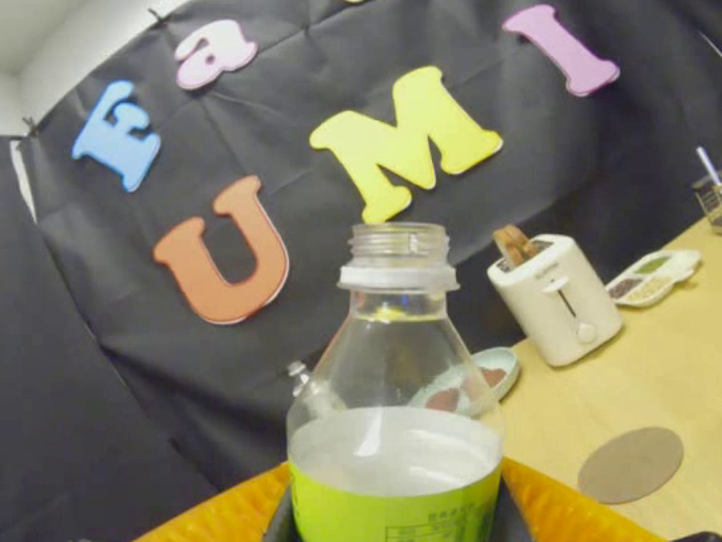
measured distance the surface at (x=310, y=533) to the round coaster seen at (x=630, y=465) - 32.8 cm
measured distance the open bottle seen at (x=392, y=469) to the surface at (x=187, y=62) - 125.3 cm
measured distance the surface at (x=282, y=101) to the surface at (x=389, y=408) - 101.1 cm
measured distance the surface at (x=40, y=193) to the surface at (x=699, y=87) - 183.4 cm
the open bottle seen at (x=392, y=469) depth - 9.2 cm
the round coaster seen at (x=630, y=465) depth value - 28.3 cm
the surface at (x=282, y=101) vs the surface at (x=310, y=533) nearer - the surface at (x=310, y=533)
